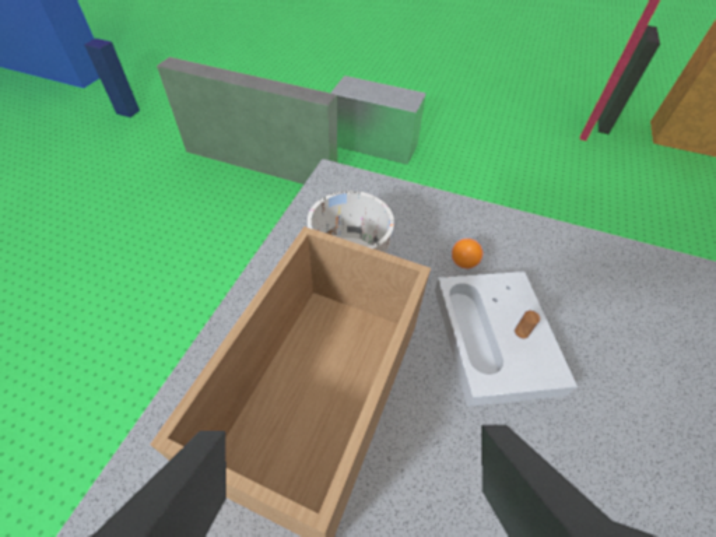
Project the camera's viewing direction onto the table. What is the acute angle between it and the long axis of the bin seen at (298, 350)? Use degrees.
~21 degrees
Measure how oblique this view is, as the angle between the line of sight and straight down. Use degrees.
~39 degrees
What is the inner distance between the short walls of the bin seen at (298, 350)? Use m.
~0.164m
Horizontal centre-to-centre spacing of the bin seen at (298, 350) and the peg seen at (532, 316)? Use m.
~0.173m
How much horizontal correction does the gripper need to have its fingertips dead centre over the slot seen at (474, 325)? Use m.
~0.184m
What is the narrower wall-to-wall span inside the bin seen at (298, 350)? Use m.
~0.090m
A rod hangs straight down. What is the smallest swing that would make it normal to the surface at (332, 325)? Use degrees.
~0 degrees
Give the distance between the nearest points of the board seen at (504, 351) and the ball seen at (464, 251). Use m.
~0.015m
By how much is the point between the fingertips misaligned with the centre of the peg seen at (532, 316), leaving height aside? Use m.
~0.204m
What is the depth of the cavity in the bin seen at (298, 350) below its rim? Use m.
~0.078m
